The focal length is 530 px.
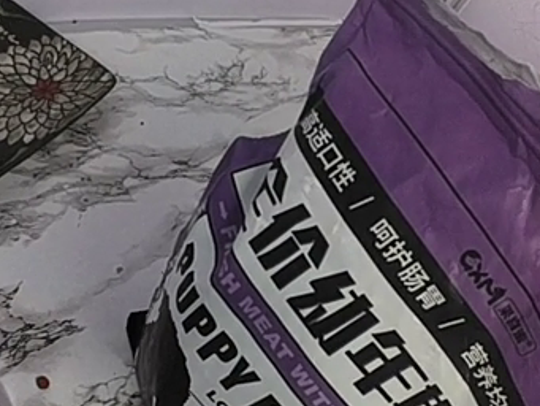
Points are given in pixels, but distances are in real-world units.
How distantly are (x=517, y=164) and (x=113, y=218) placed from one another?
0.34 meters

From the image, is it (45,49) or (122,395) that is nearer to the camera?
(122,395)

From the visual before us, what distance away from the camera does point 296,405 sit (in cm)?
20.4

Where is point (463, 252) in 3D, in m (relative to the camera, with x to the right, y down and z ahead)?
(0.063, 0.016, 0.166)

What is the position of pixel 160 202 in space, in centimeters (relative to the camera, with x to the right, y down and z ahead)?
(-9.2, -0.1, 44.6)

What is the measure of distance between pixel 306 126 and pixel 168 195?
0.888ft

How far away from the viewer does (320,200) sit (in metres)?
0.19

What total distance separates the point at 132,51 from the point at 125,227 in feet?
0.71

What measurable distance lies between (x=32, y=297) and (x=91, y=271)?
0.05 metres

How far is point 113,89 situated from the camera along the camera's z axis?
50.1 centimetres

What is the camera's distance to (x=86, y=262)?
39.2cm

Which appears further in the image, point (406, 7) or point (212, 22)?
point (212, 22)

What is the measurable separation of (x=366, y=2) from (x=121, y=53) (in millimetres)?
393

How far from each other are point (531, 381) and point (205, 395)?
14.2cm

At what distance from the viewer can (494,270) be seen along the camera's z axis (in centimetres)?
16.2

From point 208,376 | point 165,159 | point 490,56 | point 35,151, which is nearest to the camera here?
point 490,56

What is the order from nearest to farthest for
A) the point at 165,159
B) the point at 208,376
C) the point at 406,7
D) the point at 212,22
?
the point at 406,7, the point at 208,376, the point at 165,159, the point at 212,22

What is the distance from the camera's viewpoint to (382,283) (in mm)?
180

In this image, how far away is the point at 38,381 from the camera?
329 mm

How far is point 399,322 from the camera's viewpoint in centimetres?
18.0

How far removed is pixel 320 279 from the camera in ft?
0.62

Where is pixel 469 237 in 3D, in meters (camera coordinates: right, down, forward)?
(0.065, 0.011, 0.165)

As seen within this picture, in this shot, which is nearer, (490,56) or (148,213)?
(490,56)
